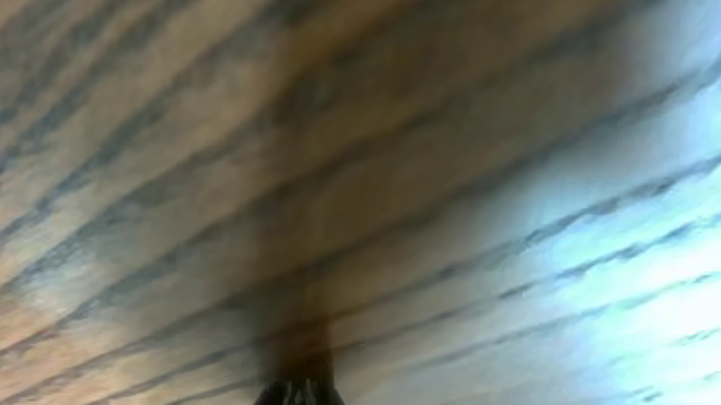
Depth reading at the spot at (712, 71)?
5.9 centimetres
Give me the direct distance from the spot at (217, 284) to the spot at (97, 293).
1.9 centimetres
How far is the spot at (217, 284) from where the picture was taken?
8.4 centimetres
